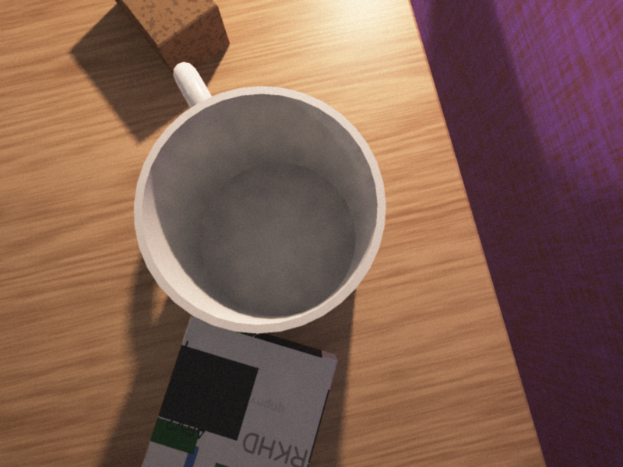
(1) Please tell me the depth of the mug at <258, 207> as seen from the camera. (in cm) Return JSON.
Solution: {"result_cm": 25.1}
(2) From where this photo was taken, how far away is the point at <255, 362>? (in cm) Return JSON.
Solution: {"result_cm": 21.6}
(3) What's the range from the camera to the point at <265, 218>? (in cm) Return JSON.
Solution: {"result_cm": 25.1}
(4) Looking at this photo, is the point at <29, 86> farther from the camera than the point at <608, 84>? Return JSON.
Solution: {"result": true}
